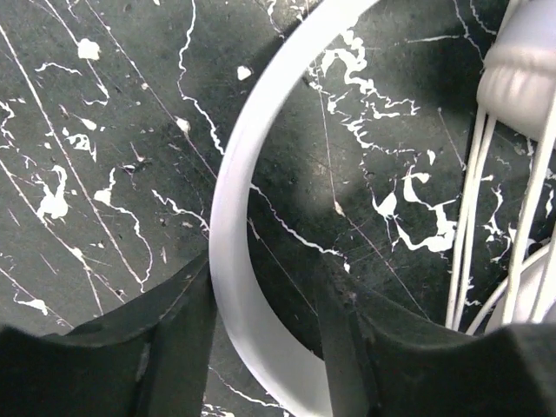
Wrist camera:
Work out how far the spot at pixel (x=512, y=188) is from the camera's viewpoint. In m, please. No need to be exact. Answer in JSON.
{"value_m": 0.15}
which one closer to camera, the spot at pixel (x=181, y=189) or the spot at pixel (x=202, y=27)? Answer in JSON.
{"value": "spot at pixel (x=202, y=27)"}
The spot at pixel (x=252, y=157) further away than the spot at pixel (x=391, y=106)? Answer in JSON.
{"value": false}
